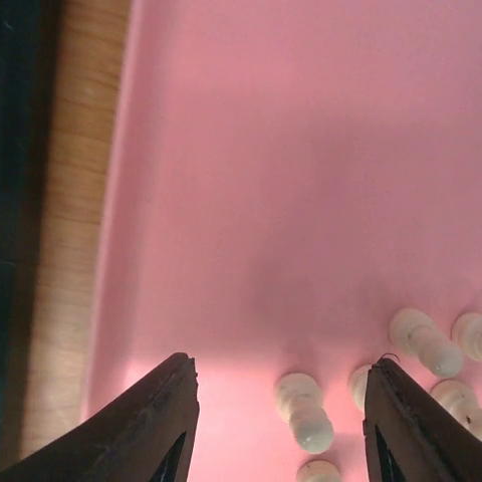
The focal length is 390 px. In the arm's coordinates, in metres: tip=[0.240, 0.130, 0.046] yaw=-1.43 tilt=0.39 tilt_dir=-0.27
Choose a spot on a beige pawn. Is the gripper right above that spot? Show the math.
Beige pawn: at (476, 333)
Where the gripper would land: (270, 333)
Error right in the picture ~ 0.070 m
Error up in the picture ~ -0.001 m
Picture right, in the arm's axes = (cos(yaw), sin(yaw)) = (cos(-1.43), sin(-1.43)) = (0.140, -0.990)
Picture up, in the arm's axes = (-sin(yaw), cos(yaw)) = (0.990, 0.140)
Move = error right * picture right + error up * picture up = 0.070 * (0.140, -0.990) + (-0.001) * (0.990, 0.140) = (0.009, -0.069) m
Goal = tip + move = (0.240, 0.130) + (0.009, -0.069) = (0.249, 0.061) m
Length of the move = sqrt(0.009**2 + (-0.069)**2) = 0.070 m
Lined up (within 0.02 m)? 0.070 >= 0.02, so no
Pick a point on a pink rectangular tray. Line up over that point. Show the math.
Pink rectangular tray: at (331, 165)
Where the gripper would land: (270, 333)
Error right in the picture ~ 0.020 m
Error up in the picture ~ 0.055 m
Picture right, in the arm's axes = (cos(yaw), sin(yaw)) = (cos(-1.43), sin(-1.43)) = (0.140, -0.990)
Picture up, in the arm's axes = (-sin(yaw), cos(yaw)) = (0.990, 0.140)
Move = error right * picture right + error up * picture up = 0.020 * (0.140, -0.990) + 0.055 * (0.990, 0.140) = (0.057, -0.012) m
Goal = tip + move = (0.240, 0.130) + (0.057, -0.012) = (0.297, 0.118) m
Length of the move = sqrt(0.057**2 + (-0.012)**2) = 0.058 m
Lined up to begin with (within 0.02 m)? 0.058 >= 0.02, so no
